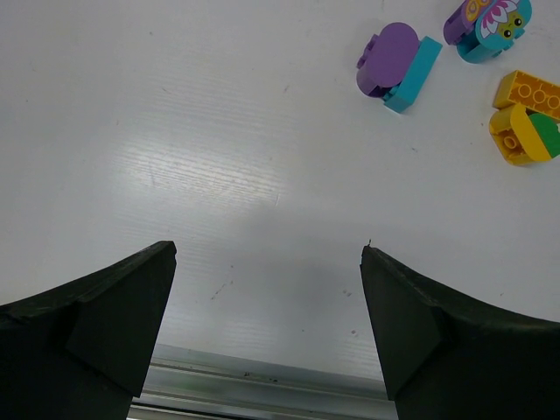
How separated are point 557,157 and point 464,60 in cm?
14.2

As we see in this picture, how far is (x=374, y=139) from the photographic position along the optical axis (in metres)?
0.346

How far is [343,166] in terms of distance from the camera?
1.128ft

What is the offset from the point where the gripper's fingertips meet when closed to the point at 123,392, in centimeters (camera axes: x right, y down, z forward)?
(-4.2, 3.8, -4.6)

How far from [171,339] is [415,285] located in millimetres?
299

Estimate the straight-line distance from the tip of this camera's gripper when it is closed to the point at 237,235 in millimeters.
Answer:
193

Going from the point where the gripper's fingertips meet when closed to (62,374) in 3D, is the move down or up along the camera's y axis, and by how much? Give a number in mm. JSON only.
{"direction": "down", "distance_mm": 19}

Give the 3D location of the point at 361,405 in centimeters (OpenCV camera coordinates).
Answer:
(8.5, 20.0, 35.5)

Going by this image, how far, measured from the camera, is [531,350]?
4.9cm

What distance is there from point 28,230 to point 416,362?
366 millimetres

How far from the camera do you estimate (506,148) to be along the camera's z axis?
1.147ft

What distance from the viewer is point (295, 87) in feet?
1.115

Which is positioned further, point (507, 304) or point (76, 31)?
point (507, 304)

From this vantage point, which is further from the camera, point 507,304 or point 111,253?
point 507,304

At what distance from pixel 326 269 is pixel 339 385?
12.1cm

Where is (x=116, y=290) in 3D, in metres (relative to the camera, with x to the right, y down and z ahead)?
(-0.047, 0.022, 0.098)

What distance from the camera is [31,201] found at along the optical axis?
0.326m

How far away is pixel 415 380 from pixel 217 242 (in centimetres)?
26.7

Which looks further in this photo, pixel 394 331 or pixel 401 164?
pixel 401 164

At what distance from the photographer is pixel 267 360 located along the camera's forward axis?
0.343 meters

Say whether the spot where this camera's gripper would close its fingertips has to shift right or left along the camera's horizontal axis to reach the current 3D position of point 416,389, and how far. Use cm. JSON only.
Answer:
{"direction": "right", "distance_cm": 4.2}

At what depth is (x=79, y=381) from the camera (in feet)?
0.265

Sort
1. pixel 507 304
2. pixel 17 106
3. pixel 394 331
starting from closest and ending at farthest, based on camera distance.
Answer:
pixel 394 331, pixel 17 106, pixel 507 304

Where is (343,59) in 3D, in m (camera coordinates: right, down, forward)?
(0.063, -0.154, 0.342)

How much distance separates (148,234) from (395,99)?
269 mm

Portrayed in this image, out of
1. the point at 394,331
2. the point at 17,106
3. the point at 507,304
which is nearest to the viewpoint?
the point at 394,331

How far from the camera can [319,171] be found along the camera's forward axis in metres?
0.342
